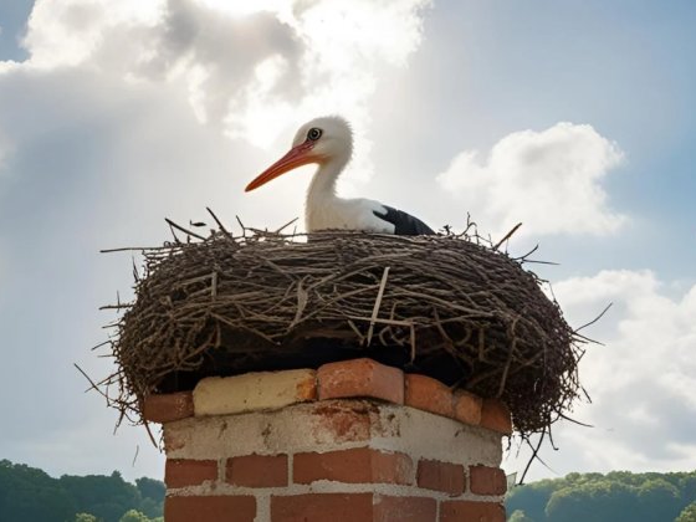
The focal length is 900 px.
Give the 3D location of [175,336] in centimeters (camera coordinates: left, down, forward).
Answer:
(53, 23, 277)

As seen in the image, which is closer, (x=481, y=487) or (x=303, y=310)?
(x=303, y=310)

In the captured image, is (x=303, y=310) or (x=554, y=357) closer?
(x=303, y=310)

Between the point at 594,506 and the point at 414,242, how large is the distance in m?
56.3

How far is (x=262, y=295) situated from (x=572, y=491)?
190 ft

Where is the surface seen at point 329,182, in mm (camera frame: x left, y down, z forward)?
(91, -399, 4534)

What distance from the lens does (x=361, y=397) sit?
256 cm

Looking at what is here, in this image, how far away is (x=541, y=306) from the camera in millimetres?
3097

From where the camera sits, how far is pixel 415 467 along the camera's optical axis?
8.86 ft

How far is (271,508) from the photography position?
2627mm

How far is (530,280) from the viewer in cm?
315

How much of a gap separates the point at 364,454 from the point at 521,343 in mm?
700

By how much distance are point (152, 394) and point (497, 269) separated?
4.09ft

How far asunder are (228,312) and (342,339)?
35cm

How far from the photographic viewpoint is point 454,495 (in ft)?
9.59

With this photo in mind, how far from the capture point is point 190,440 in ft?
9.48

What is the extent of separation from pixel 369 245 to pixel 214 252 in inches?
19.5

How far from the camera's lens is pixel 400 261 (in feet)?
9.06

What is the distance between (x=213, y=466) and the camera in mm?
2800

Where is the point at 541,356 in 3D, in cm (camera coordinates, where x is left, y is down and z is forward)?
(-64, 32, 299)
